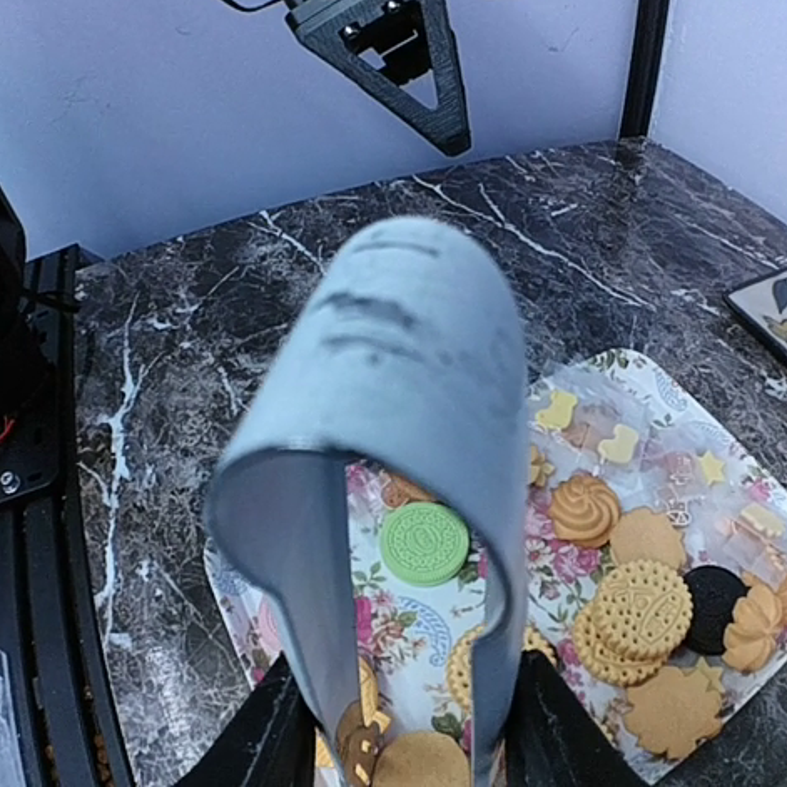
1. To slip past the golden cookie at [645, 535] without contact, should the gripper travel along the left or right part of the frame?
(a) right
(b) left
b
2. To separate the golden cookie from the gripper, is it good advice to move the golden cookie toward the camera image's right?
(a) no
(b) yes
b
